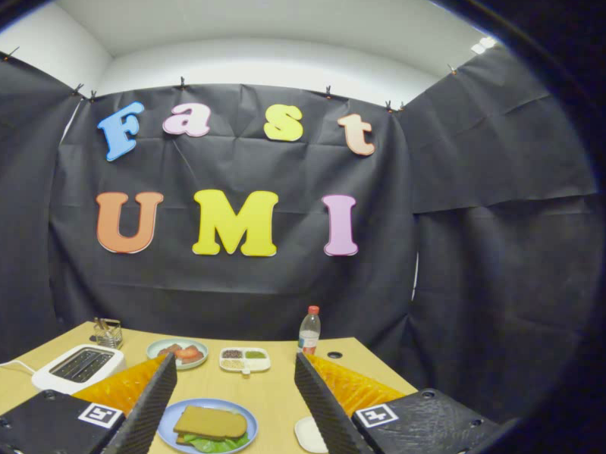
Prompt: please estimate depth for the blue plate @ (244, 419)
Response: Approximately 0.33m.

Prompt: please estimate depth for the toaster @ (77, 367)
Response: Approximately 0.21m.

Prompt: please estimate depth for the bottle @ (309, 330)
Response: Approximately 0.66m.

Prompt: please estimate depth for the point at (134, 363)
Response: Approximately 0.47m.

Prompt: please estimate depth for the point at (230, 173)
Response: Approximately 1.02m.

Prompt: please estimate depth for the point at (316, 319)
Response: Approximately 0.67m.

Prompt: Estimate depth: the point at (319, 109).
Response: The point at (319, 109) sits about 1.17m away.

